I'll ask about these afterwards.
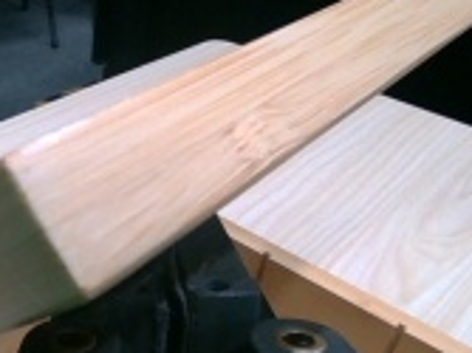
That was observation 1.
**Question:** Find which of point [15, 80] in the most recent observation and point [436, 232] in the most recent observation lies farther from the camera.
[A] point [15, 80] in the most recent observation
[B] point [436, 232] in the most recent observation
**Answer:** A

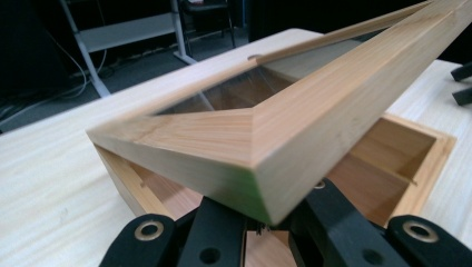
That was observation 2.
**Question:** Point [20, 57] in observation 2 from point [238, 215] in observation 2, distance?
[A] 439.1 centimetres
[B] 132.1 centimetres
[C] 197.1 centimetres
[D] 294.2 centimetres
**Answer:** C

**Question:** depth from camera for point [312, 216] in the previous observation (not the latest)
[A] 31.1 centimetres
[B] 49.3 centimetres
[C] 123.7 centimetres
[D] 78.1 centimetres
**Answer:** B

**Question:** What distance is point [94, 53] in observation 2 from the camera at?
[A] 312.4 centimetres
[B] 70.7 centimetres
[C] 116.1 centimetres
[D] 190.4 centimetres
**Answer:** D

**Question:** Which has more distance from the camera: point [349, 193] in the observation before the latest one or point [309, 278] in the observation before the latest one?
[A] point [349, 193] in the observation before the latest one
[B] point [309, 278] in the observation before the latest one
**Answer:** A

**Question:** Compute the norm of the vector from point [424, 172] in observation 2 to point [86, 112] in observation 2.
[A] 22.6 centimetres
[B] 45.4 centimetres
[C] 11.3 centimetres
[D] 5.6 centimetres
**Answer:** B

